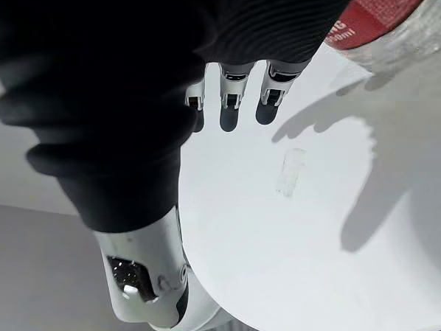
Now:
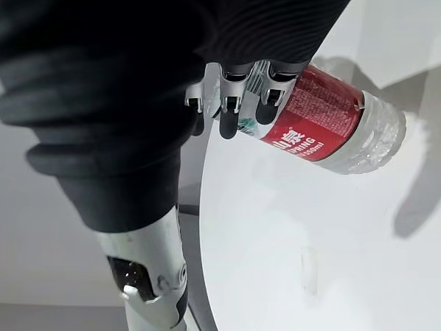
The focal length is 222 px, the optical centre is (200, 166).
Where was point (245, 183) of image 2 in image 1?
hidden
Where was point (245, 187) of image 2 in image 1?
hidden
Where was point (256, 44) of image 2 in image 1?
on the gripper
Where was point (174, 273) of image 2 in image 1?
on the gripper
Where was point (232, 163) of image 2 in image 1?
hidden
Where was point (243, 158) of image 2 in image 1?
hidden
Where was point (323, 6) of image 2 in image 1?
on the gripper
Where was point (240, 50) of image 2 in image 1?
on the gripper
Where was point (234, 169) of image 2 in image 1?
hidden
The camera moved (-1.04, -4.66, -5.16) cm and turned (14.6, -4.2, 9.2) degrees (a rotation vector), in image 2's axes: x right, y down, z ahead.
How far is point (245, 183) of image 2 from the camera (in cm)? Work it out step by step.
In image 1: hidden, so can't triangulate
Depth: about 34.6 cm
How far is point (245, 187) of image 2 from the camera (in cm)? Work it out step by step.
In image 1: hidden, so can't triangulate
Depth: about 34.5 cm
